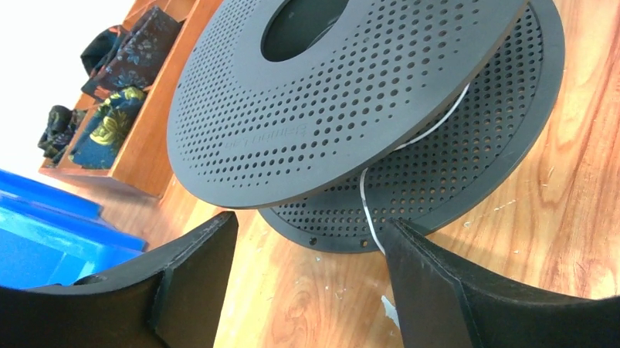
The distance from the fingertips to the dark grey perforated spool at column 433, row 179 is 59 mm.
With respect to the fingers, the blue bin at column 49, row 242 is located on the left.
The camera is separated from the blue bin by 196 mm.
